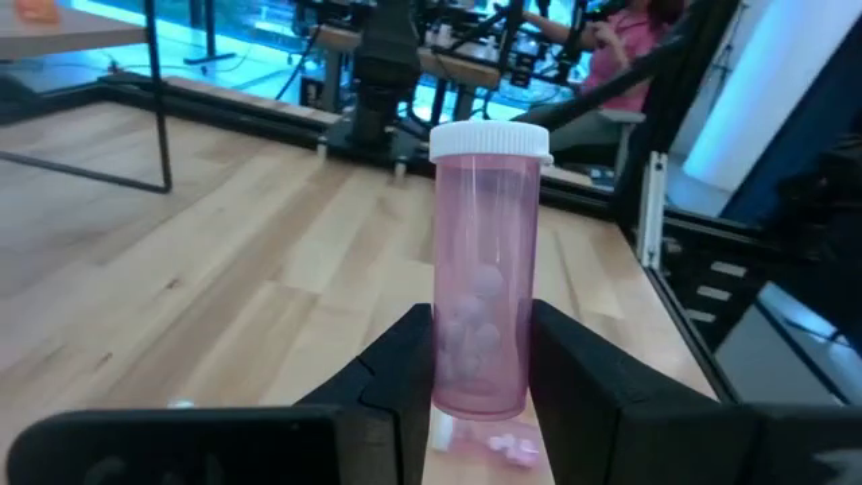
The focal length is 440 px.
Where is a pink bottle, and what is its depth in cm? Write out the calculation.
Location: (489, 154)
Edge pixels: (490, 121), (490, 419)
Size in pixels = 419 - 121 = 298 px
Actual size ≈ 6.1 cm
Depth = focal length × actual size / size in pixels = 440 × 6.1 / 298 = 9.0 cm
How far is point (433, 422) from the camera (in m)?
0.255
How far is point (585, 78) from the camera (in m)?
1.803
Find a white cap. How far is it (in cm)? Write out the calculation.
Location: (462, 136)
Edge pixels: (430, 140), (548, 140)
Size in pixels = 548 - 430 = 118 px
Actual size ≈ 2.5 cm
Depth = focal length × actual size / size in pixels = 440 × 2.5 / 118 = 9.3 cm
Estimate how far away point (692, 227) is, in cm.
59.6
